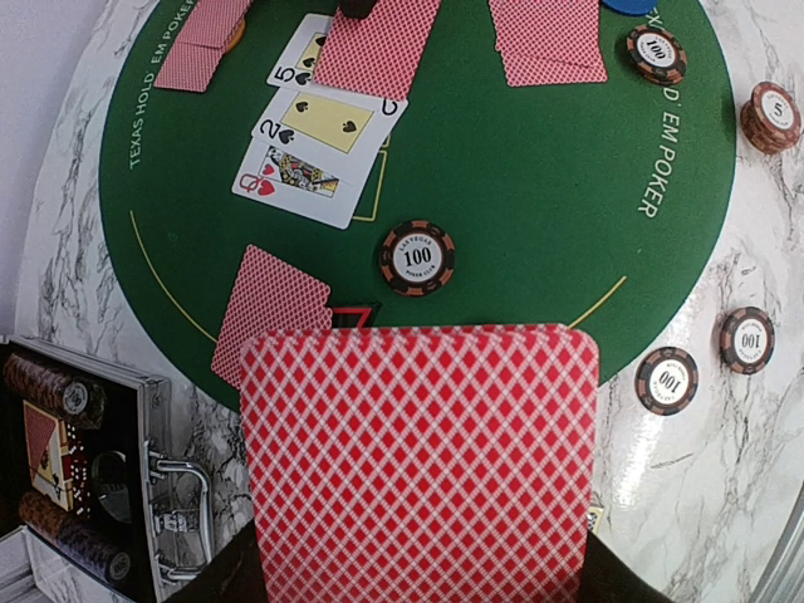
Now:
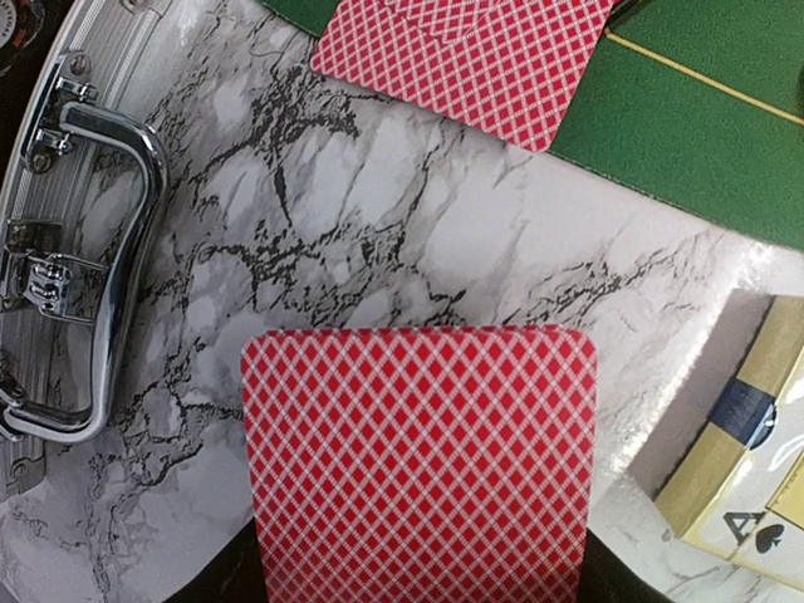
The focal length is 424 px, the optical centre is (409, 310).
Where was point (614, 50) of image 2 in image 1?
hidden
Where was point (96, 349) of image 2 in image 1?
[203, 540]
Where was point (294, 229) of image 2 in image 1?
hidden
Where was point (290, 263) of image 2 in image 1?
hidden
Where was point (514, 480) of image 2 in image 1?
moved
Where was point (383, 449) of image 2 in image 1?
moved
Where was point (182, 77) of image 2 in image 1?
[194, 430]
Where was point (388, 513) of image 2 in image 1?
moved
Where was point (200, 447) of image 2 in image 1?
hidden
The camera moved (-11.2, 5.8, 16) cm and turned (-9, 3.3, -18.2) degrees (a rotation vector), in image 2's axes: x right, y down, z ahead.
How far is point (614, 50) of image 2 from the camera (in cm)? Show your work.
Same point in image 1: hidden, so can't triangulate
Depth ≈ 8.2 cm
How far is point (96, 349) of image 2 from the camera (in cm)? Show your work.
Same point in image 1: (203, 540)
Lens distortion: too large to triangulate
Depth ≈ 10.0 cm
